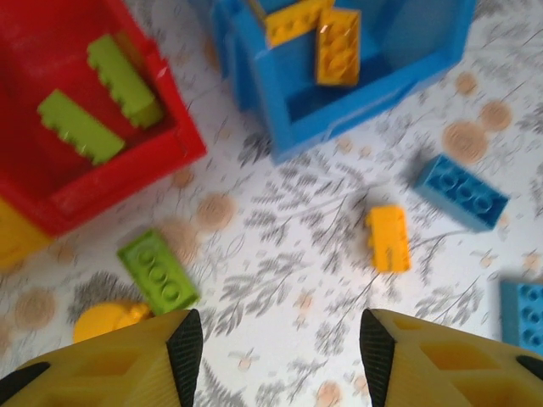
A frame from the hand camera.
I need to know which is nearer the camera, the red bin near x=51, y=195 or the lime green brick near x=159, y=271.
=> red bin
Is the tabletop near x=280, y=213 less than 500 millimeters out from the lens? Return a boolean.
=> true
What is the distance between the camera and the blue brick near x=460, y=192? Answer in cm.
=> 26.0
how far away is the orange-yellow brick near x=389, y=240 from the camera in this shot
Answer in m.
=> 0.233
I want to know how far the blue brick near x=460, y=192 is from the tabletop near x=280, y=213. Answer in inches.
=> 5.6
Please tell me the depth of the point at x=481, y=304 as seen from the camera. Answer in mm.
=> 262
